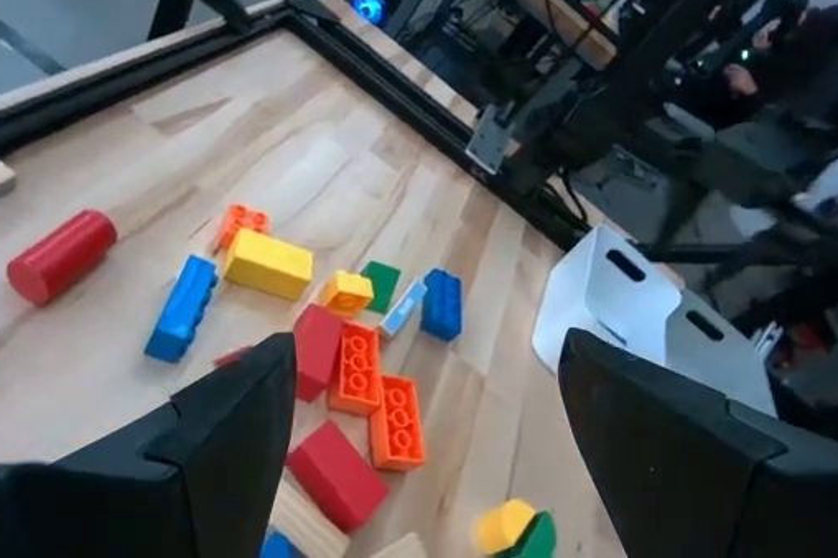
To be in the horizontal centre of the wrist-camera image, the blue brick @ x=172, y=336 would need to be nudged to the right.
If the robot picked up the blue brick @ x=172, y=336, it would carry it to the red block @ x=336, y=476 by moving it to the right in the frame.
Along the image's vertical axis, the blue brick @ x=172, y=336 is displaced from the red block @ x=336, y=476 in this direction: up.
